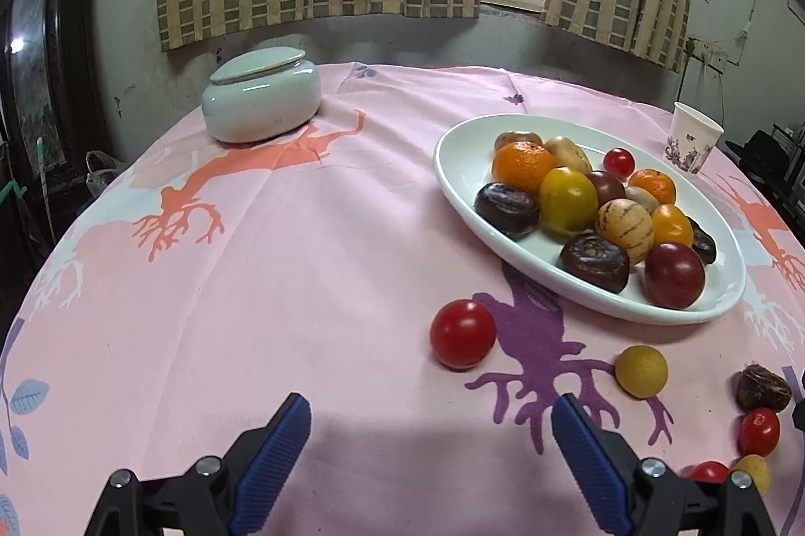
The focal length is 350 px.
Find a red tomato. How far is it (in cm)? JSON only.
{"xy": [462, 329], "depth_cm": 14.1}
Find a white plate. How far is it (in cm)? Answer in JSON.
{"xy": [462, 160], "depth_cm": 24.5}
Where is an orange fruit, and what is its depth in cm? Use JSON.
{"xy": [655, 183], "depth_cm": 22.5}
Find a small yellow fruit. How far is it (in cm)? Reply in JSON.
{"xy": [640, 367], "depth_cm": 13.8}
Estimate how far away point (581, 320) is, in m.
0.173
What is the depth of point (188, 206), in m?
0.220
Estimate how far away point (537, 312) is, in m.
0.174
